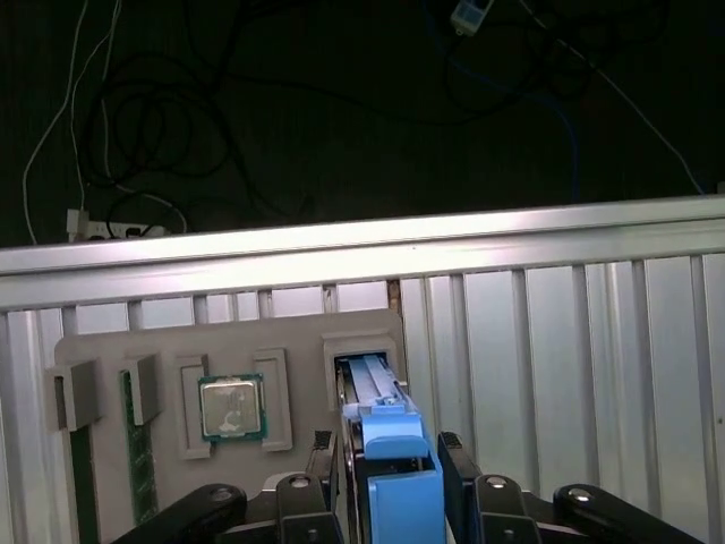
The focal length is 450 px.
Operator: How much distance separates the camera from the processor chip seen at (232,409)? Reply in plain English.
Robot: From the lens, the processor chip seen at (232,409) is about 0.254 metres away.
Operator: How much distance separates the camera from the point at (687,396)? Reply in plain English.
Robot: From the lens, the point at (687,396) is about 0.288 metres away.
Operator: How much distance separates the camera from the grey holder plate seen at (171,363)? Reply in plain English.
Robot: From the lens, the grey holder plate seen at (171,363) is about 0.261 metres away.
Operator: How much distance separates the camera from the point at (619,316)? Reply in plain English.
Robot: From the lens, the point at (619,316) is about 0.286 metres away.
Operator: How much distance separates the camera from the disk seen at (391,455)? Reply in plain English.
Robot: From the lens, the disk seen at (391,455) is about 0.125 metres away.
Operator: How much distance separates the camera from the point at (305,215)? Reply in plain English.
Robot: From the lens, the point at (305,215) is about 1.095 metres away.
